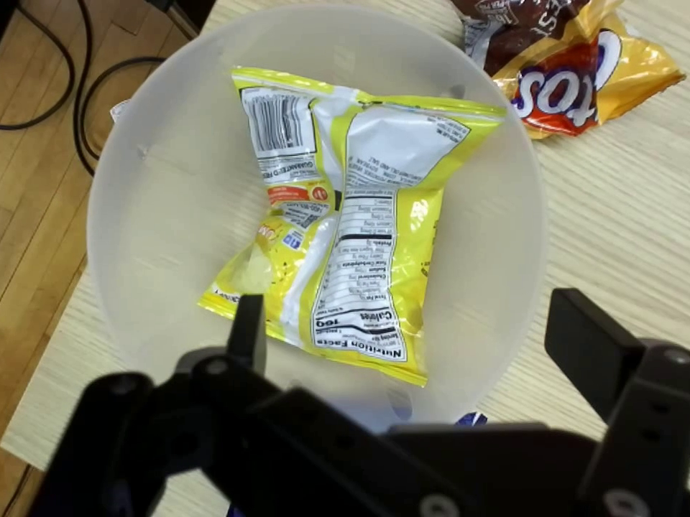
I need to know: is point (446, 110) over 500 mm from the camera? No
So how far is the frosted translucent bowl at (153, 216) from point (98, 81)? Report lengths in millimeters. 994 mm
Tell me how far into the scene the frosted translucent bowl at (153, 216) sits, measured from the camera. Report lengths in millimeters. 274 mm
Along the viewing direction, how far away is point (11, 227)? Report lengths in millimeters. 1112 mm
